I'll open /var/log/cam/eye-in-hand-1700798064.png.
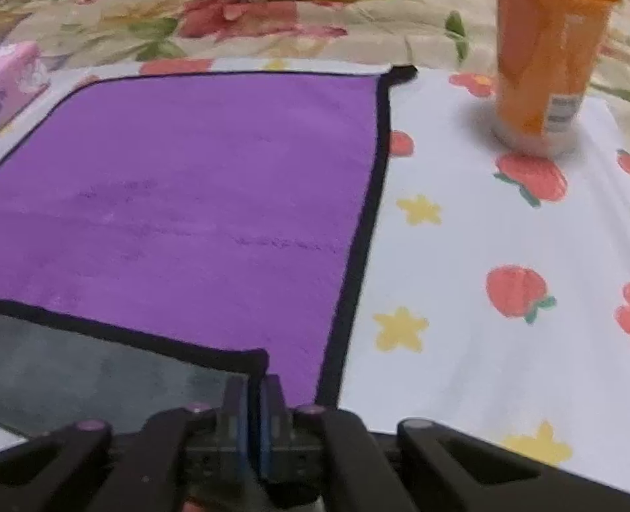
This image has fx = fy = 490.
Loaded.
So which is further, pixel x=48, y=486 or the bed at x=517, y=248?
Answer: bed at x=517, y=248
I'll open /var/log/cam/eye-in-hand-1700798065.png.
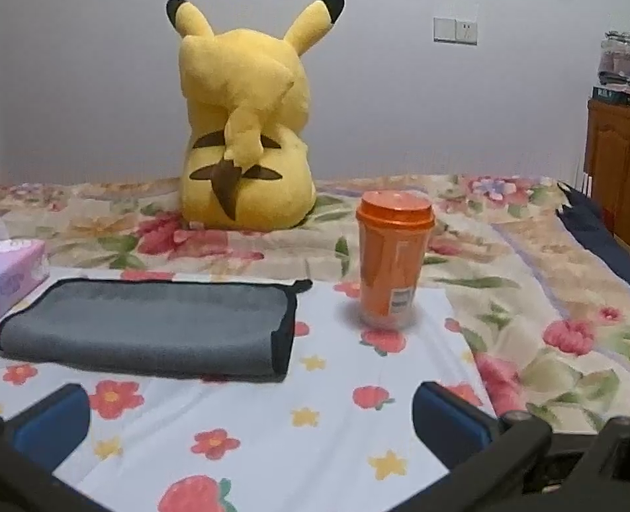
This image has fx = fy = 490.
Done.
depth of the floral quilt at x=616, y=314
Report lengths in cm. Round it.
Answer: 59
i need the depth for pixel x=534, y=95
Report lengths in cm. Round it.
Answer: 174
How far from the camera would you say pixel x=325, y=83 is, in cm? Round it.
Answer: 175
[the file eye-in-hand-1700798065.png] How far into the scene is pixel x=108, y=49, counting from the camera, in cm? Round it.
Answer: 168
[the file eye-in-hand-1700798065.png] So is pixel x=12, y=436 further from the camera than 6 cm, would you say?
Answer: Yes.
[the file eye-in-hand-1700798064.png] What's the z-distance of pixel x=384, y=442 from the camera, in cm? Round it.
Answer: 9
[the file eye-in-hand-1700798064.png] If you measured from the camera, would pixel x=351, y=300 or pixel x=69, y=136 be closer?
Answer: pixel x=351, y=300
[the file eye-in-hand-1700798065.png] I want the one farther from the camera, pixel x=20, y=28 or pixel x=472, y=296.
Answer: pixel x=20, y=28
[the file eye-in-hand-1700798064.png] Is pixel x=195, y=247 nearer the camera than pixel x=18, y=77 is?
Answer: Yes.
